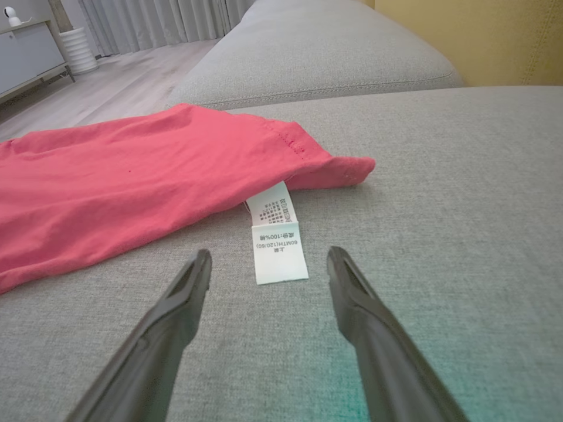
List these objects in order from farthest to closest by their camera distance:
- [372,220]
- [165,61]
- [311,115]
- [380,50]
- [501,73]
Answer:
[165,61] > [380,50] > [501,73] > [311,115] > [372,220]

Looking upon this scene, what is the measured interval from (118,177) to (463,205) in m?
0.236

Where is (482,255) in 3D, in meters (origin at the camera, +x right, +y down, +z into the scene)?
(0.095, 0.021, 0.140)

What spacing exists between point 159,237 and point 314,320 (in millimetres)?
100

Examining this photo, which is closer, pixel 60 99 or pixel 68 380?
pixel 68 380

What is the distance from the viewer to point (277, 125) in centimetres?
23.4

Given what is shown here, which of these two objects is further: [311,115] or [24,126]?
[24,126]

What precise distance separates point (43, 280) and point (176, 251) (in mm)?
78

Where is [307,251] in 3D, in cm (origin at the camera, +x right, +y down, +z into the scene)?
(1.3, 2.1, 15.0)

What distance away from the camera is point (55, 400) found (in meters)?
0.105

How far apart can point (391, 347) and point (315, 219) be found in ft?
0.337

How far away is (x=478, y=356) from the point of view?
106mm

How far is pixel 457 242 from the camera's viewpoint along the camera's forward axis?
147 millimetres

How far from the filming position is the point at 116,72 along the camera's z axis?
253.4 centimetres

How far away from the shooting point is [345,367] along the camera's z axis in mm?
107

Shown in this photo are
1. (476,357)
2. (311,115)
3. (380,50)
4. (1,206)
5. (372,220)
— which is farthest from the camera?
(380,50)

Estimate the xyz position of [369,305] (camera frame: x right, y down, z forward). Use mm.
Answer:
(24, 26, 79)

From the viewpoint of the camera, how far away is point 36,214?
0.168 m

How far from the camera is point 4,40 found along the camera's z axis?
186.3 centimetres

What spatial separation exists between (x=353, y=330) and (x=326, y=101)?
12.11 inches

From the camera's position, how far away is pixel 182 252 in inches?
6.11

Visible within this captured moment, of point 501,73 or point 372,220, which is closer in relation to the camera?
point 372,220

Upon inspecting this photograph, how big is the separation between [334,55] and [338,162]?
0.448m
